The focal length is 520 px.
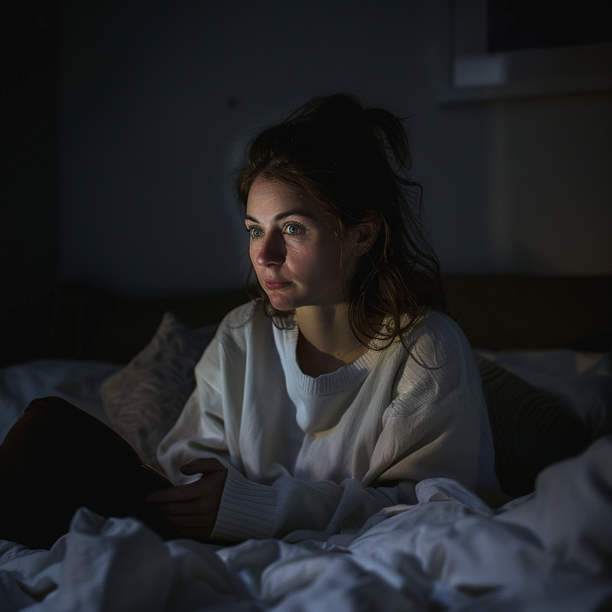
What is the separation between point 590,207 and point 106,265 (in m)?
1.78

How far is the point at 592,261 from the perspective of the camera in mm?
1594

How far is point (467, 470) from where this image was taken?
891mm

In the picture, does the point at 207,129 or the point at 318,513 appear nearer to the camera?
the point at 318,513

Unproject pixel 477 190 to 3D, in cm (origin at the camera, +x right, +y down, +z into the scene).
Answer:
(56, -37, 168)

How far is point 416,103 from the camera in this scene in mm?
1696

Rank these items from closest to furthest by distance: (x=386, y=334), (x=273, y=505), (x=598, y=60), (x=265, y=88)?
(x=273, y=505) < (x=386, y=334) < (x=598, y=60) < (x=265, y=88)

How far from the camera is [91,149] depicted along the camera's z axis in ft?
6.82

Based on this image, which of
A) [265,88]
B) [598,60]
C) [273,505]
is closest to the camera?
[273,505]

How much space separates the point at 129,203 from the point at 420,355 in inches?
60.0

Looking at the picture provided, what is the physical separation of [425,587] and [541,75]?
5.06 ft

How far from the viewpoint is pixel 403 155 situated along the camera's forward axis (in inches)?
41.5

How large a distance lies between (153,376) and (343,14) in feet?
4.43

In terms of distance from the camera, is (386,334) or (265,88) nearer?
(386,334)

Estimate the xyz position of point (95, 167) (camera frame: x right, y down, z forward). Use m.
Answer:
(-0.85, -0.56, 2.08)

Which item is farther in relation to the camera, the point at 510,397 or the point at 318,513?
the point at 510,397

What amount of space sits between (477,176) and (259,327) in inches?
38.3

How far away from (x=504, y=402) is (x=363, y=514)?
0.38 meters

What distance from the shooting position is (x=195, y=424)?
43.6 inches

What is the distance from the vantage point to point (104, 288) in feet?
6.87

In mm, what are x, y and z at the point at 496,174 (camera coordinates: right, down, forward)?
(614, -424, 1656)

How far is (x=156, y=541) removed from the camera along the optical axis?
54 centimetres

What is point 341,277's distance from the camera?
38.9 inches
